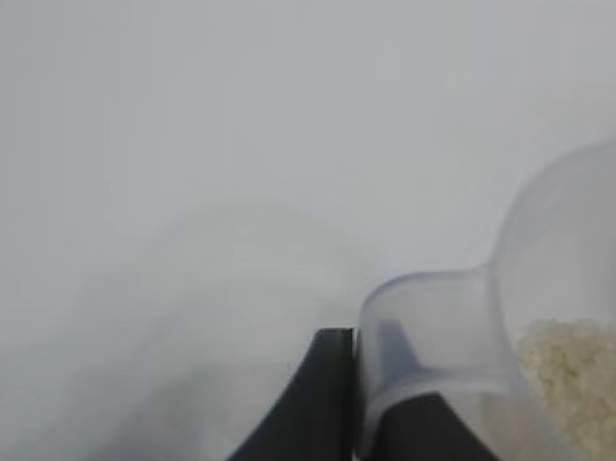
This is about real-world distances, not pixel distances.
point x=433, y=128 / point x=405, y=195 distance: 0.040 m
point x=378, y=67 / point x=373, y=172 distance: 0.066 m
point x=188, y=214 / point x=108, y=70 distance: 0.091 m
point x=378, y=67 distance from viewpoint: 0.299 m
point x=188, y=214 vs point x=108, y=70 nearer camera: point x=188, y=214
